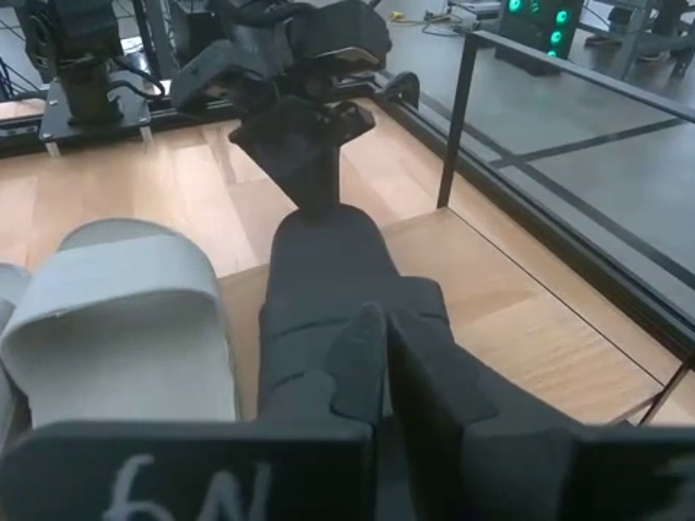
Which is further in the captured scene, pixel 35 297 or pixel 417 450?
pixel 35 297

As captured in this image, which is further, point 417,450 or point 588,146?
point 588,146

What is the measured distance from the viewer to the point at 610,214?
5.952 feet

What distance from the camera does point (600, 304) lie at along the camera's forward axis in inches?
13.57

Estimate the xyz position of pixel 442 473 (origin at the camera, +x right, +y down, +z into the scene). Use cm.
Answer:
(1.4, 3.2, 7.0)

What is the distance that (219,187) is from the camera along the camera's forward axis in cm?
47.7

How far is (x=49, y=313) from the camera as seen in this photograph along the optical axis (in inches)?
8.21

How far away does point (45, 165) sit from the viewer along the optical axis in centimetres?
51.0

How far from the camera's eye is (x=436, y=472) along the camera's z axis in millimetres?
73

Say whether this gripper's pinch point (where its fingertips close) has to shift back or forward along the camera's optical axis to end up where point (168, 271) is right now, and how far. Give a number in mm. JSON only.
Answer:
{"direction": "forward", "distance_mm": 127}

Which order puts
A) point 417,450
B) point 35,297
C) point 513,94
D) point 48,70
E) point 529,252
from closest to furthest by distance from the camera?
point 417,450 → point 35,297 → point 529,252 → point 48,70 → point 513,94

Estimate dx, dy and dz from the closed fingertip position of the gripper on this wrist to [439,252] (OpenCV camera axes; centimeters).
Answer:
(5.7, -2.3, 22.5)

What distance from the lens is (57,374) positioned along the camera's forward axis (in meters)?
0.22

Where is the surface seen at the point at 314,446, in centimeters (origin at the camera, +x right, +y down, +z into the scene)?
(-0.2, 1.4, 3.4)

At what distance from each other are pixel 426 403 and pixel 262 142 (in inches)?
11.11

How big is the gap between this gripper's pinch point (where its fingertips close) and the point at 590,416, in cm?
17.5

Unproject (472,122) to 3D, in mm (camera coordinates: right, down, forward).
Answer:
(641, -710, 2410)

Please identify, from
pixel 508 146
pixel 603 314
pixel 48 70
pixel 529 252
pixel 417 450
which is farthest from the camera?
pixel 508 146

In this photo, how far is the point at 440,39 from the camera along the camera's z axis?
332.2 cm

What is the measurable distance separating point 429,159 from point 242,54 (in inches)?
11.24

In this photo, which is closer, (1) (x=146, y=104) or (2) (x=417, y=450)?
(2) (x=417, y=450)

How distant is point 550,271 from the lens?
0.37 m

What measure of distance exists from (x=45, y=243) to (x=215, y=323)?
0.876ft

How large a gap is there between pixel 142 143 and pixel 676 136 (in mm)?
2604

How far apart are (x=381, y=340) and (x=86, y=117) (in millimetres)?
578

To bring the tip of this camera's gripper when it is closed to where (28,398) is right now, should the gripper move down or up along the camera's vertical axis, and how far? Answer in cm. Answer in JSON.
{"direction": "down", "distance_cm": 4.9}

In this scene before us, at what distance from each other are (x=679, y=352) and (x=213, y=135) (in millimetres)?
504
